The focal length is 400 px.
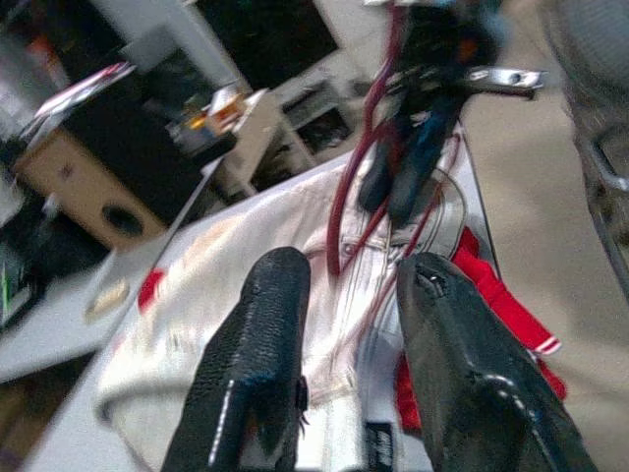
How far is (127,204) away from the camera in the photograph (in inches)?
36.40

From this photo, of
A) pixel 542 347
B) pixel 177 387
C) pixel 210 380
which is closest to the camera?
pixel 210 380

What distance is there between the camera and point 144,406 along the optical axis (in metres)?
0.368

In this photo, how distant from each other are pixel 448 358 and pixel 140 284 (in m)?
0.861

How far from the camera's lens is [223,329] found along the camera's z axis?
0.067m

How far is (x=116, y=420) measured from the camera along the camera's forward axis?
14.73 inches

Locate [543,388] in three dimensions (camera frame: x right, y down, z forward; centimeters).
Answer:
(3.5, 2.3, 5.9)

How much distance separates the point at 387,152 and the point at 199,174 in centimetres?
94.3

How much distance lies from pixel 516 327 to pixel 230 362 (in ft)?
0.942

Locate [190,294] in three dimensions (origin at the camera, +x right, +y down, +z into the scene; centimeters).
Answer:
(-12.4, 5.5, 39.4)

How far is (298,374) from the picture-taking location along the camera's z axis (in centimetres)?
6.7

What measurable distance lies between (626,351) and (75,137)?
1275 mm

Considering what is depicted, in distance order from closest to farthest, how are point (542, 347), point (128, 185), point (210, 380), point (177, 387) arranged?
point (210, 380) < point (542, 347) < point (177, 387) < point (128, 185)

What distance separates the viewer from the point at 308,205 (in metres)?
0.427

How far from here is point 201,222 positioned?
2.866 ft

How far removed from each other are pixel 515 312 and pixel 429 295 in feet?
0.862

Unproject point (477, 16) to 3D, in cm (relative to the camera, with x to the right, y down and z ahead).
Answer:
(9.0, -12.4, 21.6)

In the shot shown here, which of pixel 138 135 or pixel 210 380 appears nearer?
pixel 210 380

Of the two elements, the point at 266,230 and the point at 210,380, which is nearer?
the point at 210,380

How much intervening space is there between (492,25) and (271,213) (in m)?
0.263

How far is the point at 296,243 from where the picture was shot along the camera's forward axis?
0.419 metres

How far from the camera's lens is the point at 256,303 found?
72 mm

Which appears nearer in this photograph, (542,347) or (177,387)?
(542,347)
